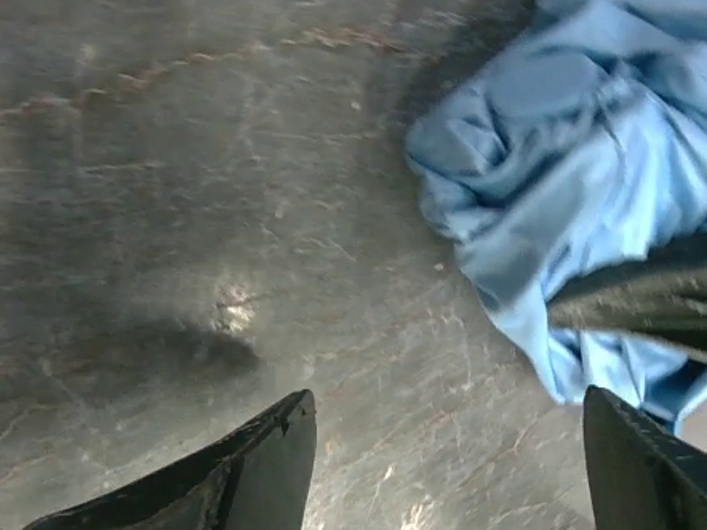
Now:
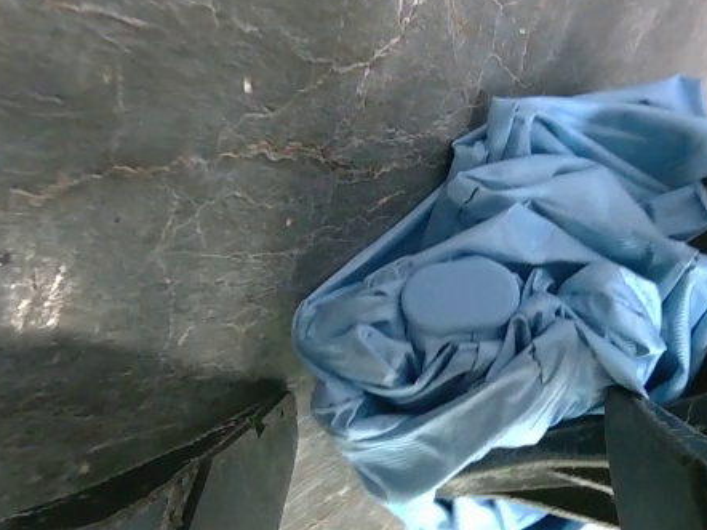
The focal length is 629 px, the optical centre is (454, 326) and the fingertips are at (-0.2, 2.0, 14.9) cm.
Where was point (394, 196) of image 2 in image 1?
[456, 79]
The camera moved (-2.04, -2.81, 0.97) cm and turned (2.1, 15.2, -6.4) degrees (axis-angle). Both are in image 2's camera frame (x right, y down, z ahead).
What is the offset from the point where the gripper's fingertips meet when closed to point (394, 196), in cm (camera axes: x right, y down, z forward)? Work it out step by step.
Match in image 1: (456, 79)
Lens distortion: small
Corrected for the turn = (456, 79) rotated by (-2.1, -15.2, 6.4) degrees = (314, 91)
Disparity in y = 91 - 196 = -105 px
Pixels from centre = 91 - 326 = -235 px
Depth = (focal length · move down - pixels from centre · move ahead) / disparity = (629 · (-2.81) - (-235) · 0.97) / (-105) = (-1767.49 - (-227.95)) / (-105) = -1539.54 / (-105) = 14.7 cm
Right of the camera = (x - centre x) · depth / focal length = (394 - 454) · 14.7 / 629 = -1.4 cm
Down from the camera = (y - centre y) · depth / focal length = (196 - 326) · 14.7 / 629 = -3.0 cm
From the fingertips = (right, down, depth) - fingertips = (-1.4, -3.0, 14.7) - (-0.2, 2.0, 14.9) = (-1.2, -5.0, -0.2) cm
Is that point where the fingertips would close? no
